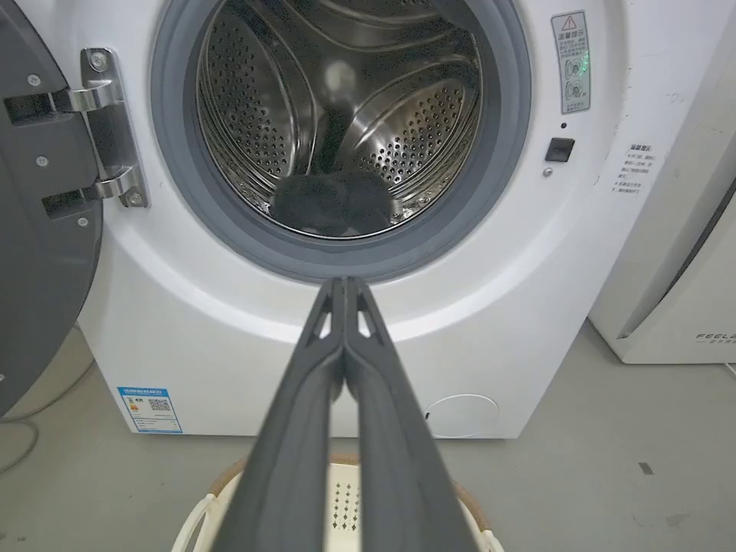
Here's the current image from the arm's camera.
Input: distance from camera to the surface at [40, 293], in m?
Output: About 0.301 metres.
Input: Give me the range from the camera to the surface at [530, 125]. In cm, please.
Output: Estimated at 34.8 centimetres.
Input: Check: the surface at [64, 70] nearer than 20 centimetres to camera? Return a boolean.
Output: false
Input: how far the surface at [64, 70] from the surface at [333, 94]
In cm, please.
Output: ~43.8 centimetres
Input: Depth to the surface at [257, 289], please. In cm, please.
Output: 43.7 centimetres from the camera.
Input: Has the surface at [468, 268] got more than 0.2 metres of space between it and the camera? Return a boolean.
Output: true
